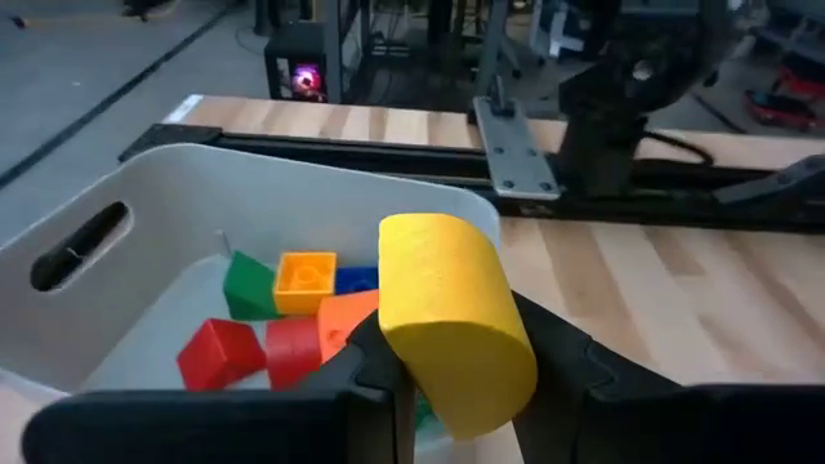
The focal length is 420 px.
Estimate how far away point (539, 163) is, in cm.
36.5
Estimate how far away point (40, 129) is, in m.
1.869
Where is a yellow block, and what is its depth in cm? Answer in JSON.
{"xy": [447, 313], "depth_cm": 7.0}
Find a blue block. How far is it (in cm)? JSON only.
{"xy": [356, 279], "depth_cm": 24.0}
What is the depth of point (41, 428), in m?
0.036
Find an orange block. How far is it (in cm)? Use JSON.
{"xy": [344, 309], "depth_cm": 21.0}
